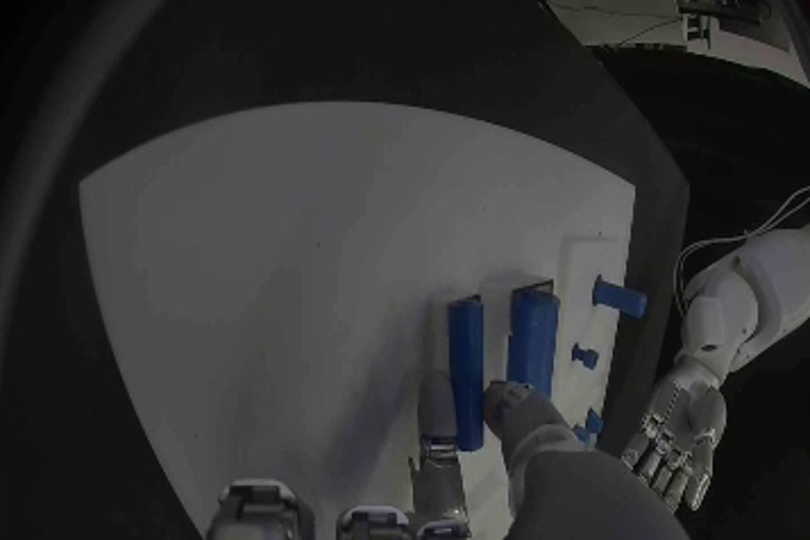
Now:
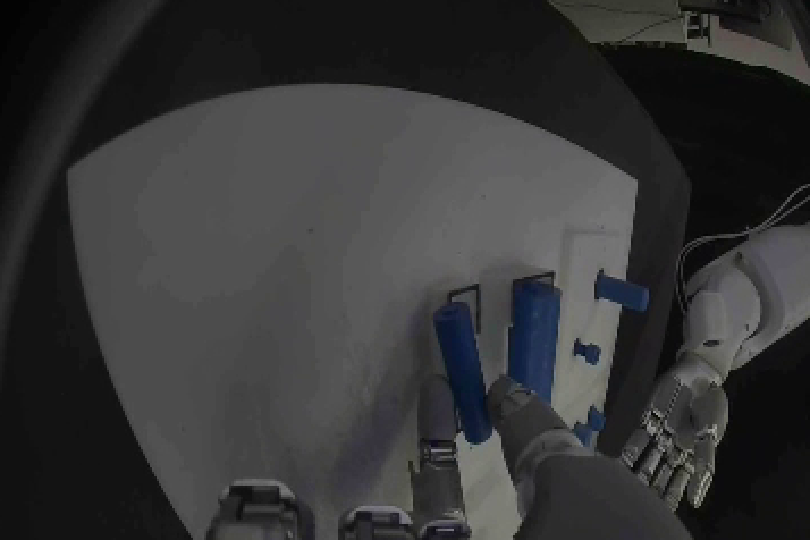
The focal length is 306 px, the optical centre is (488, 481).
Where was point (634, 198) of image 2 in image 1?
[632, 204]
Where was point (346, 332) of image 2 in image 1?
[349, 340]
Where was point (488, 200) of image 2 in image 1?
[487, 211]
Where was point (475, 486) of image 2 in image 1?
[475, 488]
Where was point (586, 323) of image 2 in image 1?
[584, 329]
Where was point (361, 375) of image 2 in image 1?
[364, 381]
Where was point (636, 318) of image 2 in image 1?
[634, 323]
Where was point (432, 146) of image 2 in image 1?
[432, 159]
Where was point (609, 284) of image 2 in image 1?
[606, 290]
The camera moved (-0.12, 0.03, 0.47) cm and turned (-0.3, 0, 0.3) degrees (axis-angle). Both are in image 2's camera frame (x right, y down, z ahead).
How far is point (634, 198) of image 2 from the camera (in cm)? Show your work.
In image 1: (632, 204)
Lens distortion: too large to triangulate
Estimated depth ≈ 24.3 cm
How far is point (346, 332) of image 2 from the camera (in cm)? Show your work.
In image 1: (349, 340)
Lens distortion: too large to triangulate
Estimated depth ≈ 10.1 cm
